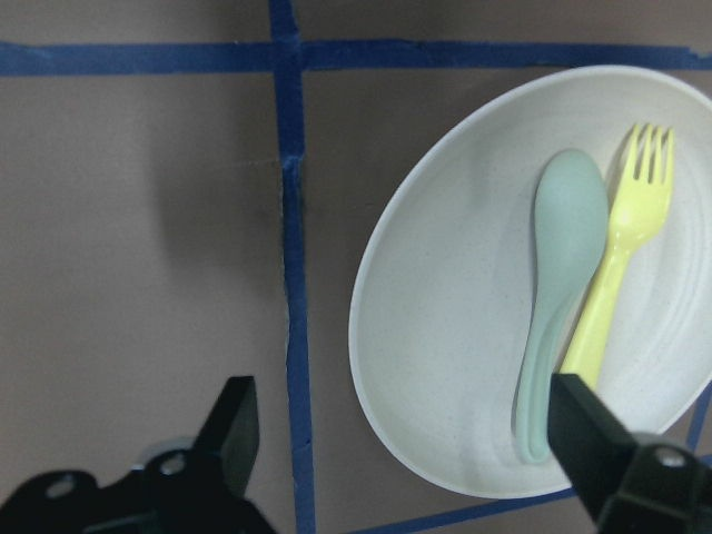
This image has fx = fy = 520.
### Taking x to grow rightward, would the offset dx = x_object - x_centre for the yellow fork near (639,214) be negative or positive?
Positive

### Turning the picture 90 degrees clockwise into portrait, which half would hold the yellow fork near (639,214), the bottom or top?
Bottom

